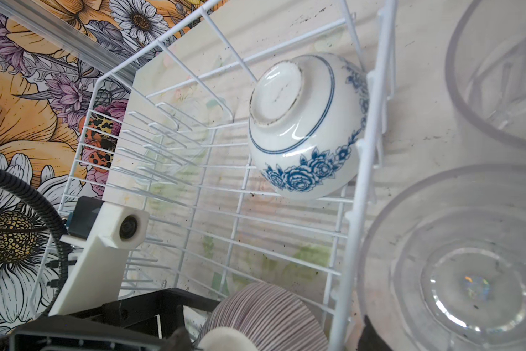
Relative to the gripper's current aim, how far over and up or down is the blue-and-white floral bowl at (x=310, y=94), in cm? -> right: 2.6 centimeters, then up: 7.7 centimeters
